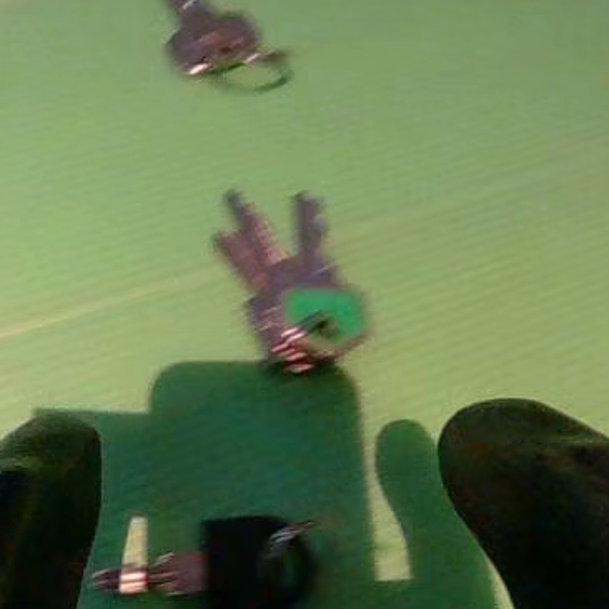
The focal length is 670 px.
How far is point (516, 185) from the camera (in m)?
0.169
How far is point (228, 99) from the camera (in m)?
0.173
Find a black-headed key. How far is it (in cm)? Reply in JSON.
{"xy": [252, 568], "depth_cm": 12.7}
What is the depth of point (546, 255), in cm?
16.2
